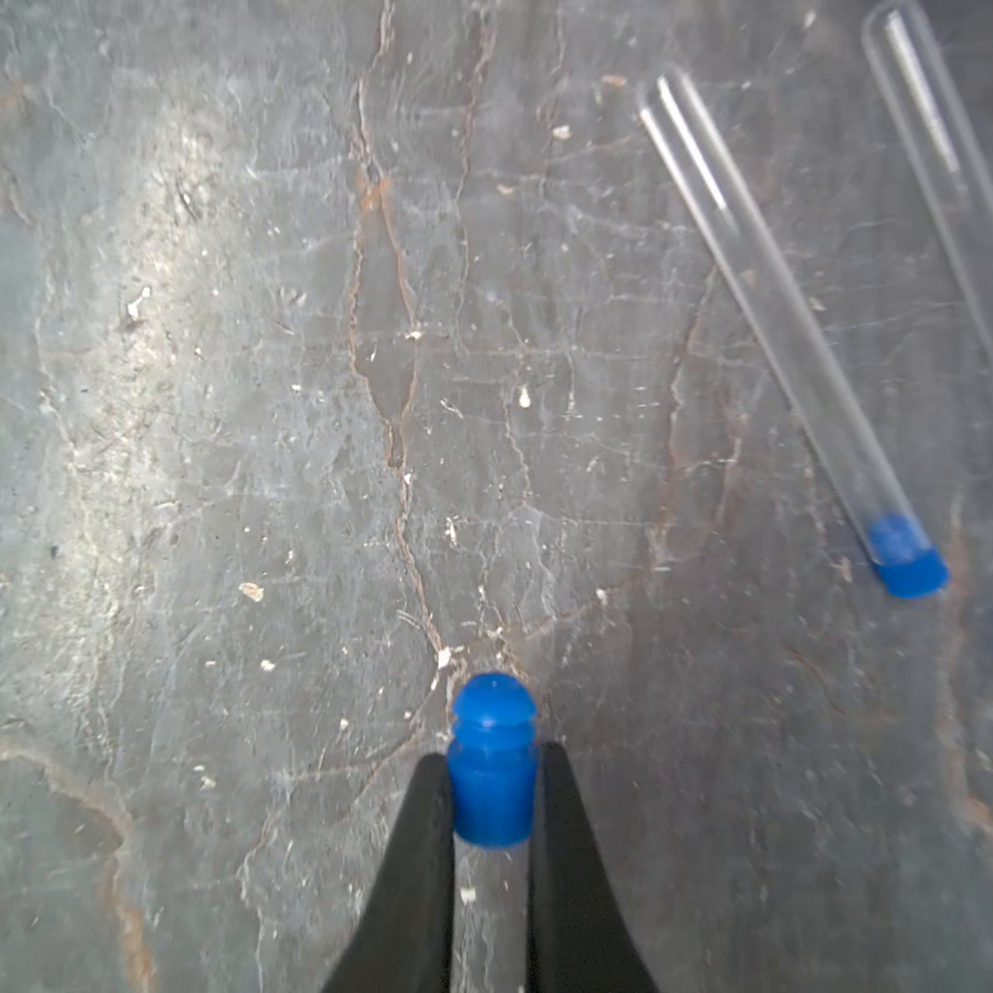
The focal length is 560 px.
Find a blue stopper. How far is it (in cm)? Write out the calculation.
Pixel: (495, 765)
Opposite edges: (448, 760), (537, 760)
Span in pixels = 537 - 448 = 89 px
Actual span: about 1.5 cm
Depth = focal length * actual span / span in pixels = 560 * 1.5 / 89 = 9.4 cm
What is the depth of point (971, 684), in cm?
18.3
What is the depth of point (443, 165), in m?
0.154
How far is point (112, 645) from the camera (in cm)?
14.4
